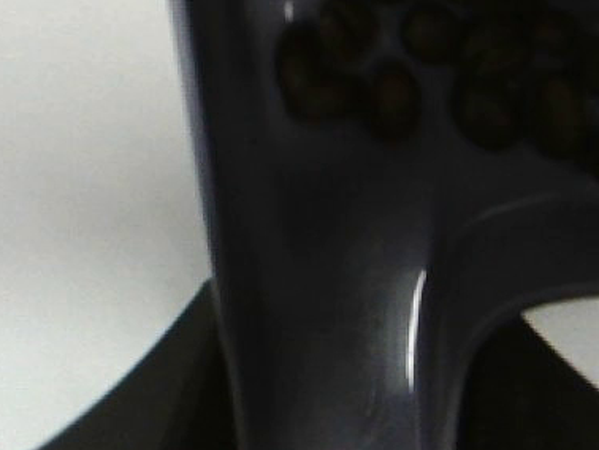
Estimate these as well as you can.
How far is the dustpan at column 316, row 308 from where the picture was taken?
125 millimeters

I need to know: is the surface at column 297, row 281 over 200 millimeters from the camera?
Nope

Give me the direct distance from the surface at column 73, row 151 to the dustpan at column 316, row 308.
47 millimeters

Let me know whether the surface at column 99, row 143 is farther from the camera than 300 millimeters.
Nope

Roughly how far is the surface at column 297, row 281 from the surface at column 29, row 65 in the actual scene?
54 millimeters

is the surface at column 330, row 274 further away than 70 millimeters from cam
Yep

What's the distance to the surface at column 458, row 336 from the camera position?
110 millimeters

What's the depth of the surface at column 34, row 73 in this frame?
125 millimeters

